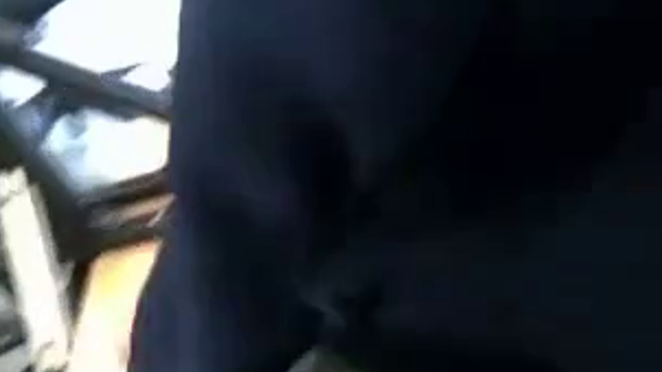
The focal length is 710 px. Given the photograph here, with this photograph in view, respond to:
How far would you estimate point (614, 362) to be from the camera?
0.219ft

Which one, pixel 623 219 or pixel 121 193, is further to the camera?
pixel 121 193

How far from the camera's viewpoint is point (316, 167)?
0.078 meters

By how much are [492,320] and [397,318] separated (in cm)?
1.0

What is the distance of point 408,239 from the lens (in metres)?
0.077

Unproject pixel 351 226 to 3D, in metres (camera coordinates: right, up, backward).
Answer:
(0.003, -0.004, -0.080)

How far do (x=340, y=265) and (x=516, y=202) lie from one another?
21 mm

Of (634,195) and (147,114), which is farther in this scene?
(147,114)

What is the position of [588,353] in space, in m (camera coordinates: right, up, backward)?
(0.026, -0.017, -0.070)

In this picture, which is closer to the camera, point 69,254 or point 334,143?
point 334,143

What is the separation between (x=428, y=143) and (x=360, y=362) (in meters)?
0.023

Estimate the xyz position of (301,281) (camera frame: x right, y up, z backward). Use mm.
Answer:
(-3, -11, -84)

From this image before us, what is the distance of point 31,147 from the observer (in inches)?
22.67

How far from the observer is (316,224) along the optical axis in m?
0.081

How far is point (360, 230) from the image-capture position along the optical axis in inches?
3.13

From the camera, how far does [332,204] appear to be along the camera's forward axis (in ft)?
0.262

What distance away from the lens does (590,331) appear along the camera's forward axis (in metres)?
0.070

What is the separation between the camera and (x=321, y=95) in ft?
0.244

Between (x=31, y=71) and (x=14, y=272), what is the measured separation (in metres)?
0.158
